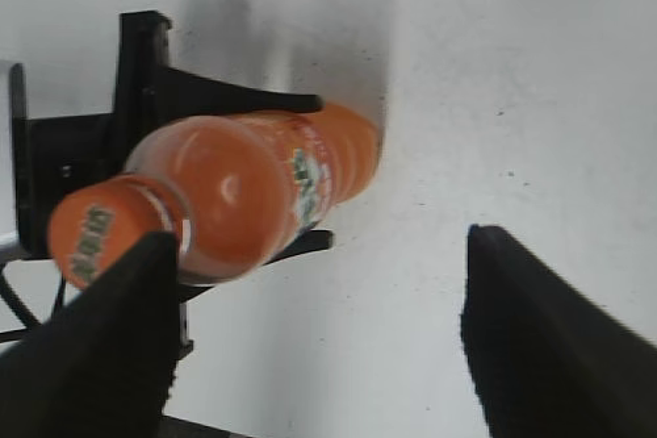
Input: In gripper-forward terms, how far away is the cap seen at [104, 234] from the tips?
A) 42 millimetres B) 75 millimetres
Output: A) 42 millimetres
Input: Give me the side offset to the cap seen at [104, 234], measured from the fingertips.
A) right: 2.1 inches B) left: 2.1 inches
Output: B) left: 2.1 inches
